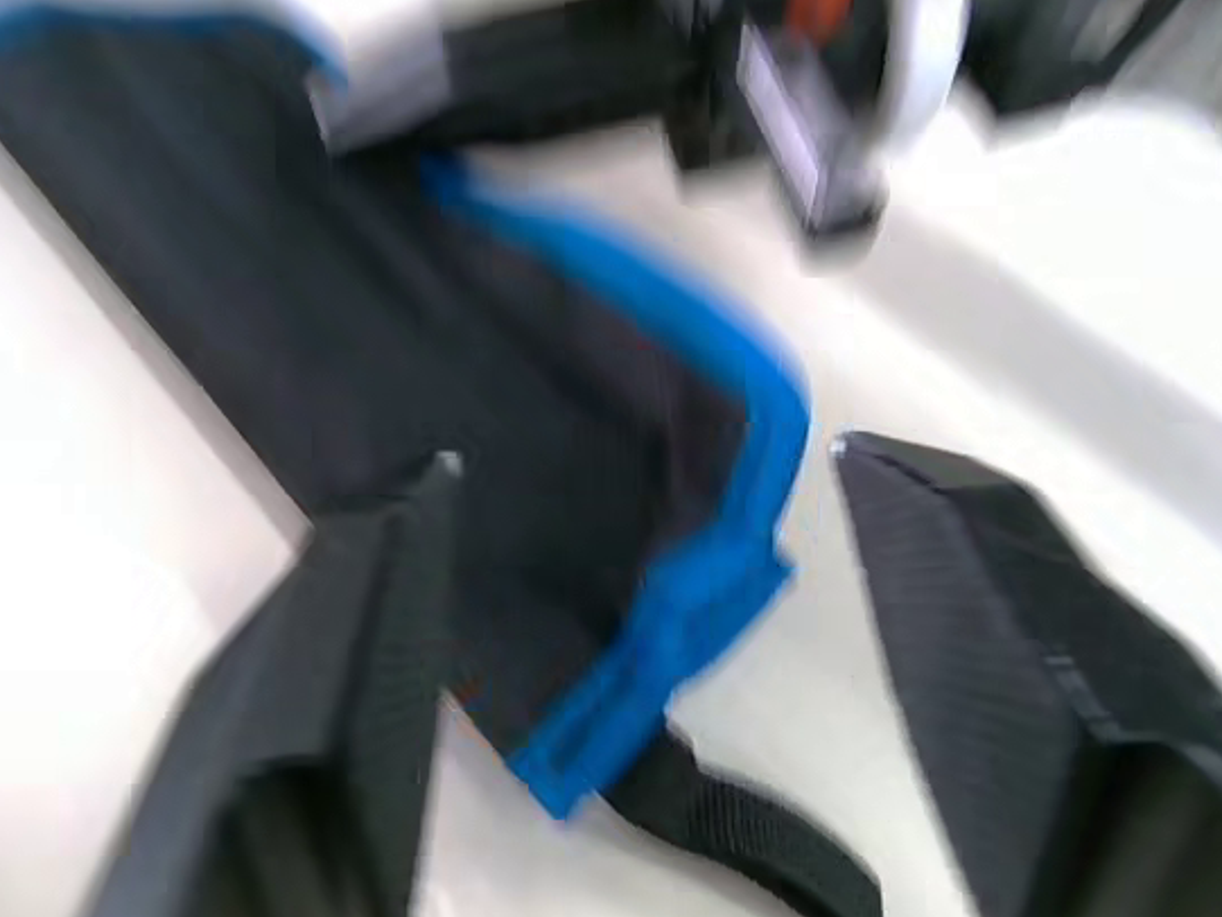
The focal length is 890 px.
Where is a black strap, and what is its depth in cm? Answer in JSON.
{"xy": [732, 825], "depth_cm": 14.4}
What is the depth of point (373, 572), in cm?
7.1
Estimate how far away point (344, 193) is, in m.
0.175
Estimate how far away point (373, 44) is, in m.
0.209
